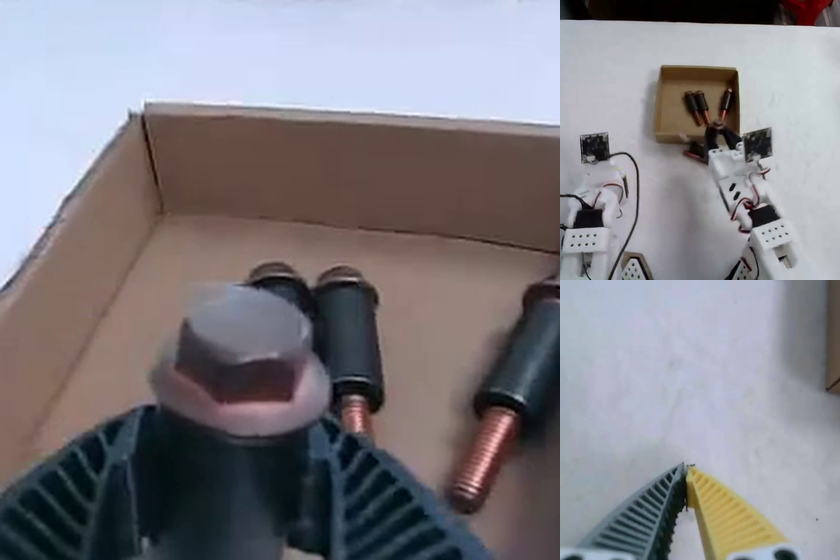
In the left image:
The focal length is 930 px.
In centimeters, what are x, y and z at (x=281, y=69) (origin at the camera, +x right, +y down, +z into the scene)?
(0.0, -9.6, 42.6)

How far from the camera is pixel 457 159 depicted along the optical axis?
28.0 centimetres

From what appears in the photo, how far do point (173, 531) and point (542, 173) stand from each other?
0.621ft

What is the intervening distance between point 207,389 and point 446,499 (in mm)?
142

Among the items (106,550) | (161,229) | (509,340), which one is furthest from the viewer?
(161,229)

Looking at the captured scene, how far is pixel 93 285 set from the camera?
11.47 inches

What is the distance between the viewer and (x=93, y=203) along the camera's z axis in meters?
0.29

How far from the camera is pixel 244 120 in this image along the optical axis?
0.30m

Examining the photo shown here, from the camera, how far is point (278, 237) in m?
0.32

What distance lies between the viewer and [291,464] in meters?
0.11

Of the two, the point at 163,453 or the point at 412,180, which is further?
the point at 412,180

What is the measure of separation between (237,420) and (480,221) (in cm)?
19.8

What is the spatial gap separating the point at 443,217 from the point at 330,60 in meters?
0.15

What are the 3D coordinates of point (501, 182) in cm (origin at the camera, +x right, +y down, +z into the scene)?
(6.6, -2.9, 27.9)

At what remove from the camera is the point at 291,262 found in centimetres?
30.9

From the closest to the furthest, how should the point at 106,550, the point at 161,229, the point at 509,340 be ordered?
the point at 106,550
the point at 509,340
the point at 161,229

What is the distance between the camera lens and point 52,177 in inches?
15.15

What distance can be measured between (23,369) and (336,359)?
8.8cm

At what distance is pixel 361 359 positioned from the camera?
25.1 centimetres

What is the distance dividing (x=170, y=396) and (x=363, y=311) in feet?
0.54

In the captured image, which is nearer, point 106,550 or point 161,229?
point 106,550

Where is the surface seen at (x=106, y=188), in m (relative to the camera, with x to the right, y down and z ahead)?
(-0.056, -0.029, 0.296)

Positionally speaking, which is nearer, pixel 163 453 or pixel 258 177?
pixel 163 453
